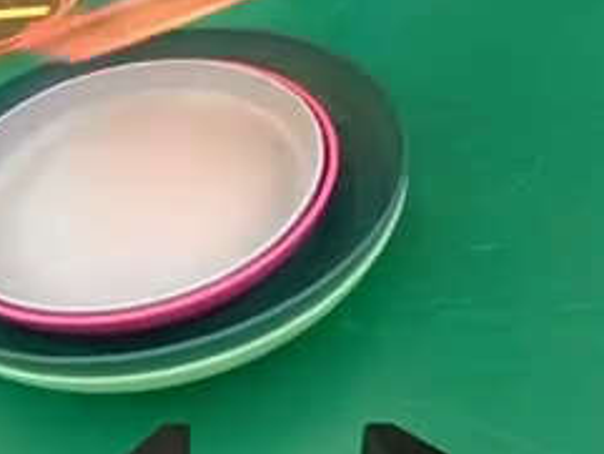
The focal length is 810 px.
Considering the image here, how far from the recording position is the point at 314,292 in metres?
0.311

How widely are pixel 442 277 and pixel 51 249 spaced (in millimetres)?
179

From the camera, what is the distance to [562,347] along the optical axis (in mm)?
348

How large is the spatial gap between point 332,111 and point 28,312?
0.582 feet

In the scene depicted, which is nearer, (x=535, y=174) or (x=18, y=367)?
(x=18, y=367)

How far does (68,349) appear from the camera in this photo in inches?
11.97

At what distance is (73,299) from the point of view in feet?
1.089

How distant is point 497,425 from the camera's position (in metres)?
0.321

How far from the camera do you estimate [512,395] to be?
1.085ft

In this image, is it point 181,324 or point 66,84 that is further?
point 66,84

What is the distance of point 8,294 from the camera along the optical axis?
1.079 feet

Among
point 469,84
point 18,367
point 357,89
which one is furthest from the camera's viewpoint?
point 469,84

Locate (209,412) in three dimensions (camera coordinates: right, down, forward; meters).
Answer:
(-0.039, 0.077, 0.330)

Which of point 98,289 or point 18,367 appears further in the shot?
point 98,289

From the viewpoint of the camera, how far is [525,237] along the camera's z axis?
1.298ft

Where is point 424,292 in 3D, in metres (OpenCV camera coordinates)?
(0.054, 0.030, 0.374)

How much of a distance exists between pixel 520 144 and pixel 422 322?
0.133m

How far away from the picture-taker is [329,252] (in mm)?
333

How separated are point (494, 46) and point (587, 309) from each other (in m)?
0.207

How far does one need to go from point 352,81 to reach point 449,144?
68 millimetres

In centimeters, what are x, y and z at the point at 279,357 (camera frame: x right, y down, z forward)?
(-1.0, 5.7, 34.9)

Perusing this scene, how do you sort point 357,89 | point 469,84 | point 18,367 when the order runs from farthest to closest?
1. point 469,84
2. point 357,89
3. point 18,367

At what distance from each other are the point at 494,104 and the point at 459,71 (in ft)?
0.124
